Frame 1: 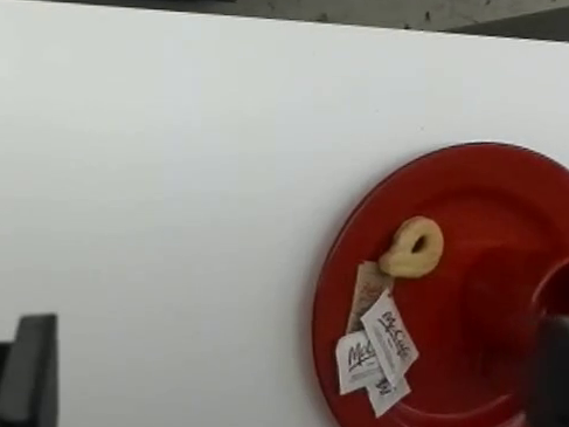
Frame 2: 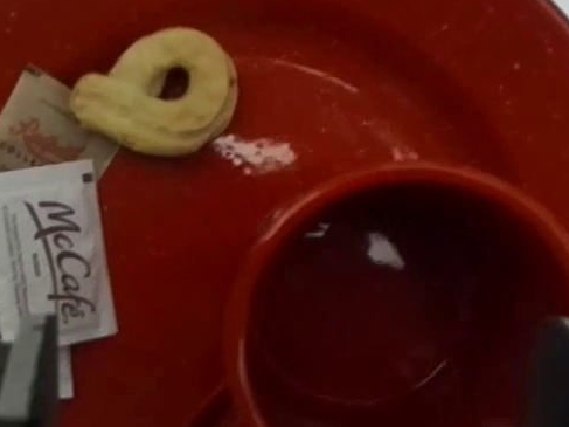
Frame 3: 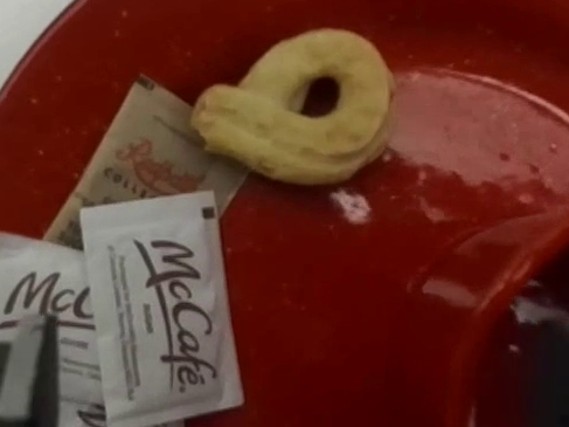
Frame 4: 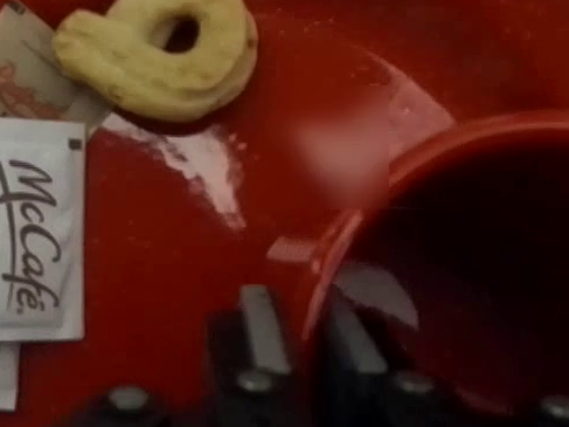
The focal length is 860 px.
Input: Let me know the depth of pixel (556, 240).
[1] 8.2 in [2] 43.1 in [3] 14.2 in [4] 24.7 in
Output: [1]
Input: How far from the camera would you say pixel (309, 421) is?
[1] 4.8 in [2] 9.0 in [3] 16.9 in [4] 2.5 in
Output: [1]
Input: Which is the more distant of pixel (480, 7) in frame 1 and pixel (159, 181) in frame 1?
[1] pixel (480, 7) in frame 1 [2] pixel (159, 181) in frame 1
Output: [1]
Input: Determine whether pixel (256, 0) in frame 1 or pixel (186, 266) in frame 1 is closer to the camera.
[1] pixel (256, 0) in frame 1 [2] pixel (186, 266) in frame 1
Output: [2]
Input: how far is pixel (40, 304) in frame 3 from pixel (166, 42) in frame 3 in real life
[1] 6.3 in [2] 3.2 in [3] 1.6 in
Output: [2]
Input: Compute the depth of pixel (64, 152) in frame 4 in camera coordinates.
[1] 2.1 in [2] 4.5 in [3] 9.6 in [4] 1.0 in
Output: [3]
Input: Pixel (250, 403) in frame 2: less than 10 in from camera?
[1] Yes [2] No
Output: [1]
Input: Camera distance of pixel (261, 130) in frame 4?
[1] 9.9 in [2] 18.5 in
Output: [1]
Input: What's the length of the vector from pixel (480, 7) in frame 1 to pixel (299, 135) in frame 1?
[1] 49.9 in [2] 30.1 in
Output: [1]
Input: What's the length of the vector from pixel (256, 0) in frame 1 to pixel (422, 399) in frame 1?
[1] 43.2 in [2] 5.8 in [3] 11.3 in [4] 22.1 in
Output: [1]
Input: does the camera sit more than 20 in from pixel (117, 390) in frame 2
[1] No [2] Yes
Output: [1]
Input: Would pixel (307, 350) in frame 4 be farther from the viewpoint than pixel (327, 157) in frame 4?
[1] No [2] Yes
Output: [1]
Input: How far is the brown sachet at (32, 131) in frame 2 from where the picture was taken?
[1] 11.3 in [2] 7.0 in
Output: [1]
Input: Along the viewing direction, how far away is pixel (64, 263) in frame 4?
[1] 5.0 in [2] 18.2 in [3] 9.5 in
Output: [3]
